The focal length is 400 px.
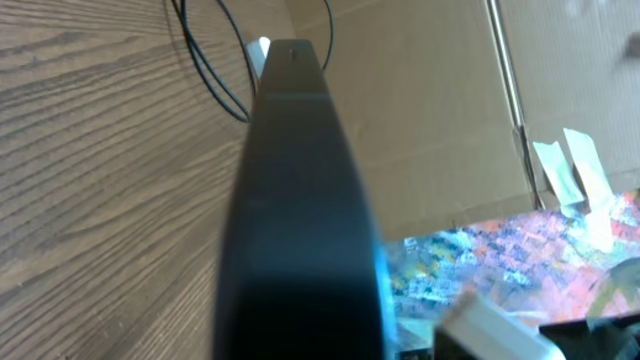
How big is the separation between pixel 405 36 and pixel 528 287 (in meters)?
0.734

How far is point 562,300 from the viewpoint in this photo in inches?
42.97

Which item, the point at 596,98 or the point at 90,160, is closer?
the point at 90,160

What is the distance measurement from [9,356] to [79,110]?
149mm

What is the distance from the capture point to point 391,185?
3.483 feet

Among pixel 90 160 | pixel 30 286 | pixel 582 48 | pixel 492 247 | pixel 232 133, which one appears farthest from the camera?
pixel 492 247

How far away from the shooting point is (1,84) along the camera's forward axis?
0.204 m

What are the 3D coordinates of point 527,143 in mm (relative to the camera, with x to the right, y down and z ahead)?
(488, -86, 971)

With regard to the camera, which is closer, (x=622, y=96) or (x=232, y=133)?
(x=232, y=133)

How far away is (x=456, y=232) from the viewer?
3.556 feet

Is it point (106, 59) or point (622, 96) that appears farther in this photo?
point (622, 96)

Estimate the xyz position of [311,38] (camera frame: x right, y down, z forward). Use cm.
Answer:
(-2.2, -34.6, 97.8)

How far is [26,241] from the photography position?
0.644 feet

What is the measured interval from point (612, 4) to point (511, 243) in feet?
1.905

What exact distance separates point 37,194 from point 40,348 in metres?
0.080

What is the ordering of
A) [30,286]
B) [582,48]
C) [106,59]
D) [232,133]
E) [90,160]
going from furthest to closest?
[582,48], [232,133], [106,59], [90,160], [30,286]

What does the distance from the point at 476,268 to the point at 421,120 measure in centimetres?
43.6

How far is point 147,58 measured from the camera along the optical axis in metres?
0.340

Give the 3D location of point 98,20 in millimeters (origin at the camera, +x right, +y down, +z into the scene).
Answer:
(-168, -121, 291)

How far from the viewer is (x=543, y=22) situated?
0.883 metres

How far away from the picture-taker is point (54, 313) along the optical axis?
201 millimetres

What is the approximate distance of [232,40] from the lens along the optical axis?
549mm

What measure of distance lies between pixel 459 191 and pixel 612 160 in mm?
338
